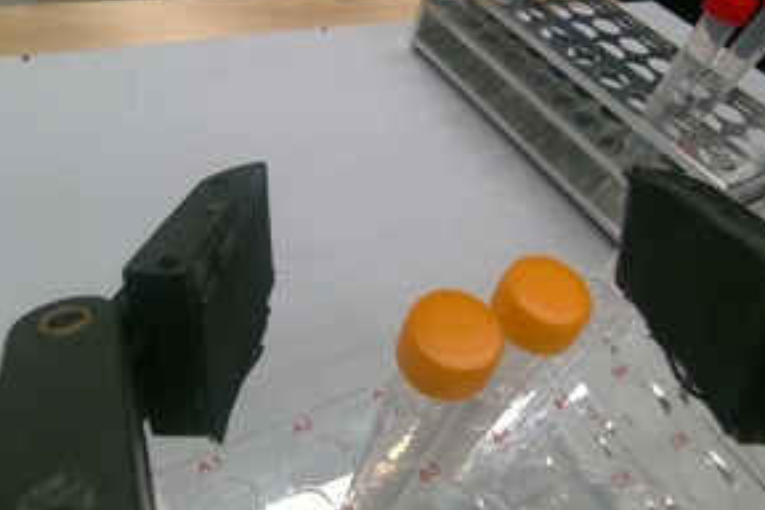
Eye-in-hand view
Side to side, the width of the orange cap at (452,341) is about 0.02 meters.
